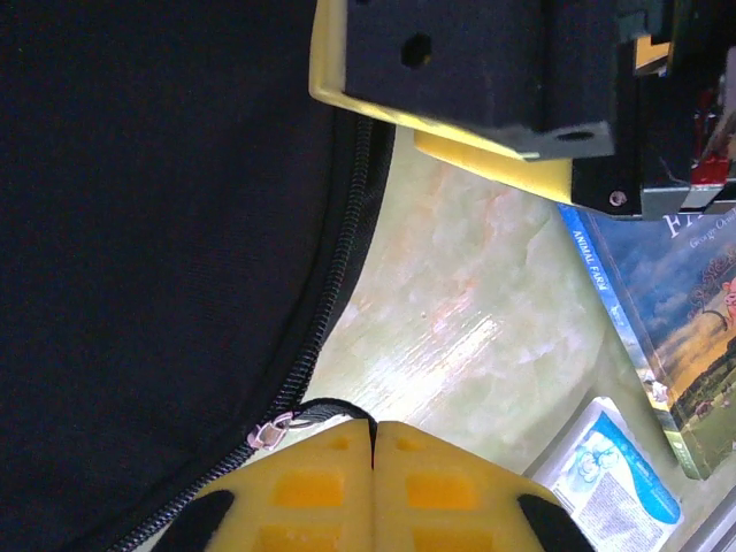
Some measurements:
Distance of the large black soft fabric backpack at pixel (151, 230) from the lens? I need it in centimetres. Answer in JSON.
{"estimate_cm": 17.8}
